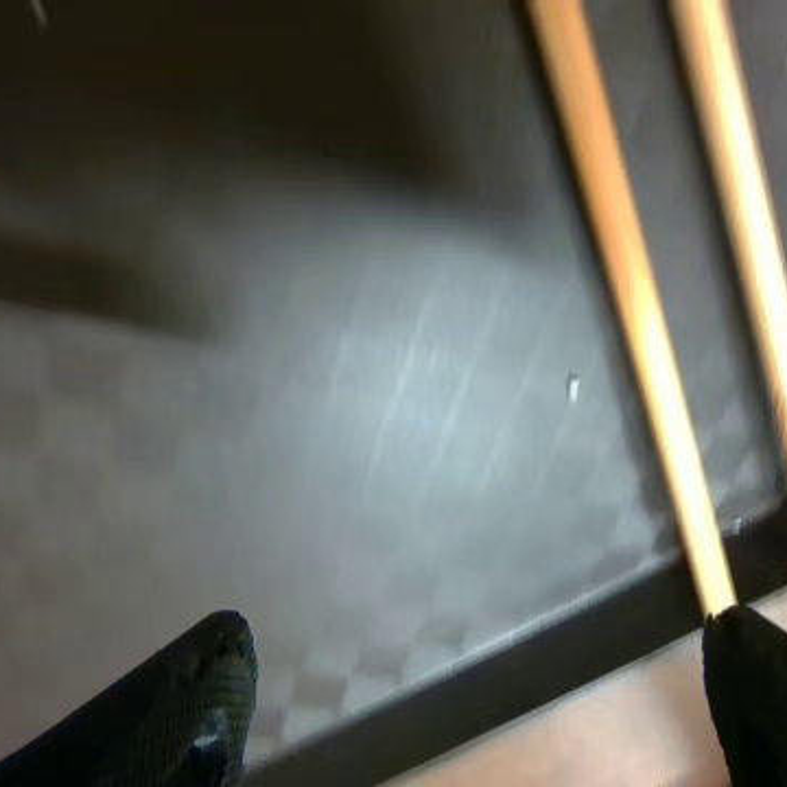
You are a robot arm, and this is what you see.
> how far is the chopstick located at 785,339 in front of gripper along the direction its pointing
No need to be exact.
0.07 m
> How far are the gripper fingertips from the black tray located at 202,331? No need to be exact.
0.07 m
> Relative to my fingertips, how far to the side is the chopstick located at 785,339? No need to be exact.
0.06 m to the right
